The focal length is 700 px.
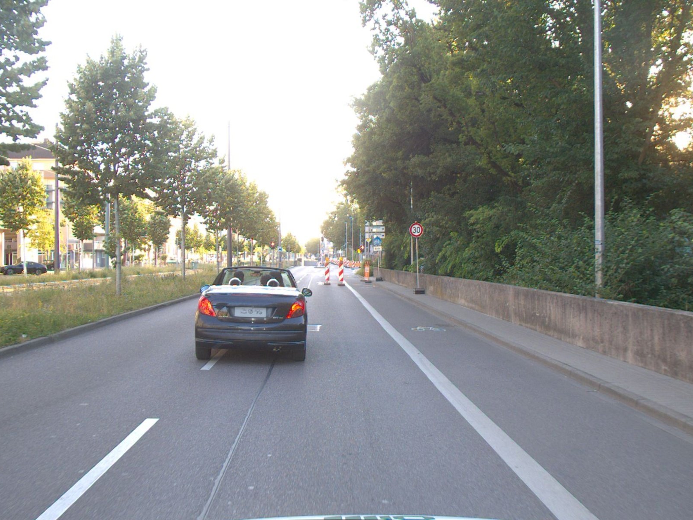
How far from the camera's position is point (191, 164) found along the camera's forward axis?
100ft

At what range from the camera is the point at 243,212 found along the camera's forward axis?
162 ft

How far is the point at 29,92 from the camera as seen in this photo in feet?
36.1

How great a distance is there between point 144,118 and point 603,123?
12585mm

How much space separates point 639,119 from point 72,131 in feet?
49.4

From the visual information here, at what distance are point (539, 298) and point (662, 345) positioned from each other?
5145mm

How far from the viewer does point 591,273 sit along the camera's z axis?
13.8 meters

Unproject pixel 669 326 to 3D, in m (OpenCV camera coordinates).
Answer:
(4.11, 0.80, 8.91)

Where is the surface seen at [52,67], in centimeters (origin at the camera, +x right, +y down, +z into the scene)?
(-472, -294, 1117)

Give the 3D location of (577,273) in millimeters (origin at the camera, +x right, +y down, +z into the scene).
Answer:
(4403, 245, 13374)

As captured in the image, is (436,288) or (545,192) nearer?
(545,192)

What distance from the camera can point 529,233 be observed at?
721 inches

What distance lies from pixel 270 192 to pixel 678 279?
49.8m

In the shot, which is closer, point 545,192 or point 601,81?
point 601,81

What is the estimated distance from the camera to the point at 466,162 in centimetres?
2754

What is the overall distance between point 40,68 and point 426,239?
897 inches

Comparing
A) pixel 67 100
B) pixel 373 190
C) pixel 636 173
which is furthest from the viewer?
pixel 373 190

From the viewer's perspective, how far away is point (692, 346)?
27.5 ft

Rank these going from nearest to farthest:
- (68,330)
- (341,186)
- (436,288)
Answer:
1. (68,330)
2. (436,288)
3. (341,186)

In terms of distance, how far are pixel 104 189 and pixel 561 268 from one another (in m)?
13.6

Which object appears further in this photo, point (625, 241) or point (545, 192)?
point (545, 192)

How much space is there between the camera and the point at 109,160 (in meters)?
19.9

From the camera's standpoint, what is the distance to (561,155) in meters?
15.5
